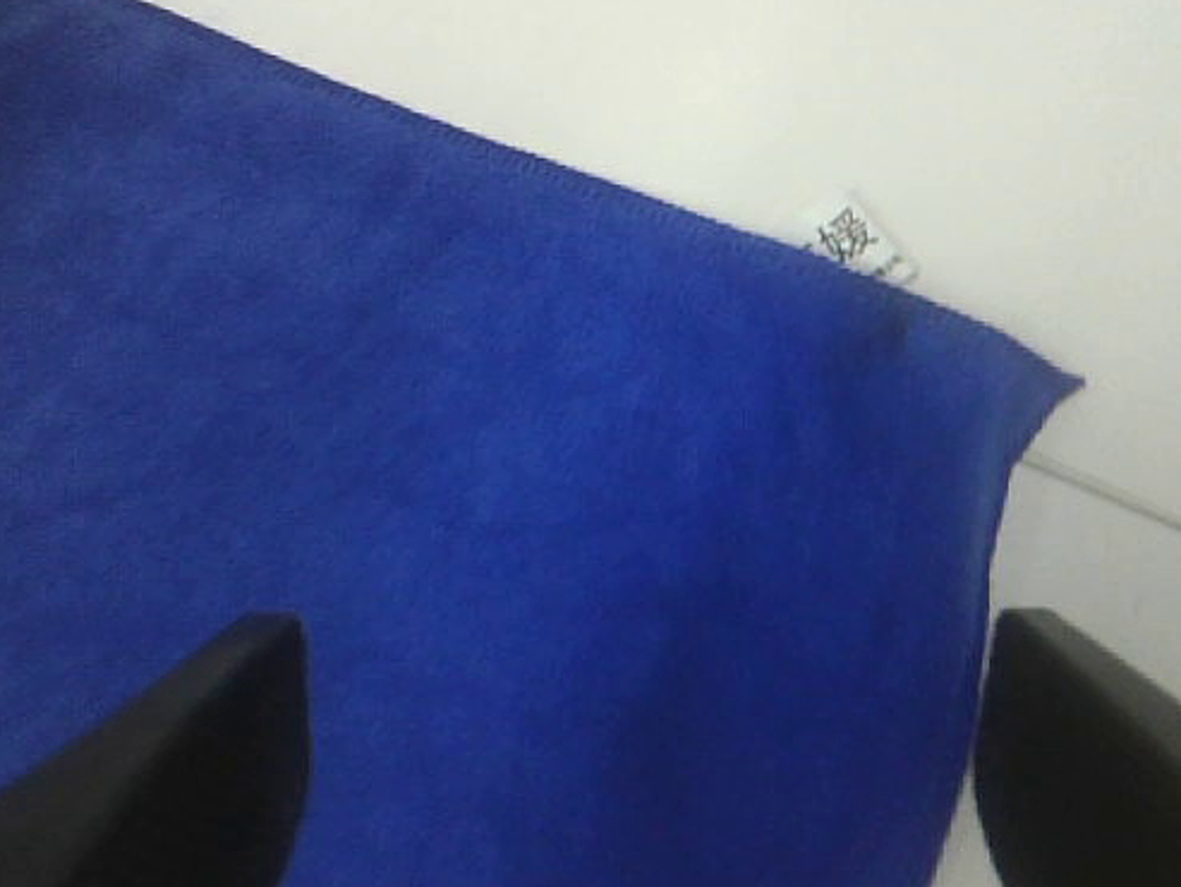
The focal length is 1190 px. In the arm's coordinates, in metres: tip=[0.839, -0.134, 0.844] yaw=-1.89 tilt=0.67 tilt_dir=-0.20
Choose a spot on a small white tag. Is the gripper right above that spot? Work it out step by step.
Small white tag: at (856, 240)
Going straight down, the gripper lands at: (677, 727)
Offset right in the picture ≈ 0.039 m
Offset up in the picture ≈ 0.099 m
Picture right, in the arm's axes = (cos(yaw), sin(yaw)) = (cos(-1.89), sin(-1.89)) = (-0.314, -0.949)
Picture up, in the arm's axes = (-sin(yaw), cos(yaw)) = (0.949, -0.314)
Move = offset right × picture right + offset up × picture up = 0.039 × (-0.314, -0.949) + 0.099 × (0.949, -0.314) = (0.082, -0.068) m
New position = tip + move = (0.839, -0.134) + (0.082, -0.068) = (0.921, -0.202) m
Distance to move = √(0.082² + (-0.068)²) = 0.107 m
Lined up (within 0.02 m)? 0.107 ≥ 0.02, so no
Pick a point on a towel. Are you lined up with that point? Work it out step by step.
Towel: at (422, 523)
Going straight down, the gripper lands at: (677, 727)
Offset right in the picture ≈ -0.051 m
Offset up in the picture ≈ 0.039 m
Picture right, in the arm's axes = (cos(yaw), sin(yaw)) = (cos(-1.89), sin(-1.89)) = (-0.314, -0.949)
Picture up, in the arm's axes = (-sin(yaw), cos(yaw)) = (0.949, -0.314)
Move = offset right × picture right + offset up × picture up = -0.051 × (-0.314, -0.949) + 0.039 × (0.949, -0.314) = (0.053, 0.036) m
New position = tip + move = (0.839, -0.134) + (0.053, 0.036) = (0.892, -0.098) m
Distance to move = √(0.053² + 0.036²) = 0.064 m
Lined up (within 0.02 m)? 0.064 ≥ 0.02, so no
